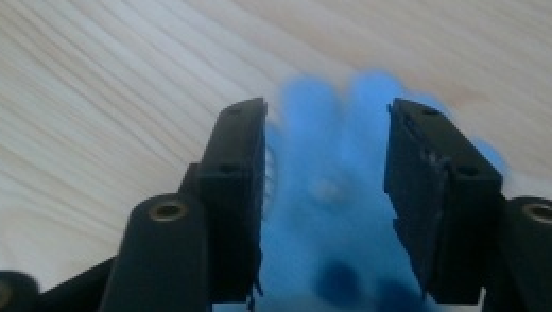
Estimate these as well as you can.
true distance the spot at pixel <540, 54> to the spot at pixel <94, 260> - 17.3 cm
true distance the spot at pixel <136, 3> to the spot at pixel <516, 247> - 16.3 cm
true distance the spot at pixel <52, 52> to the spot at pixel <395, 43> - 13.0 cm
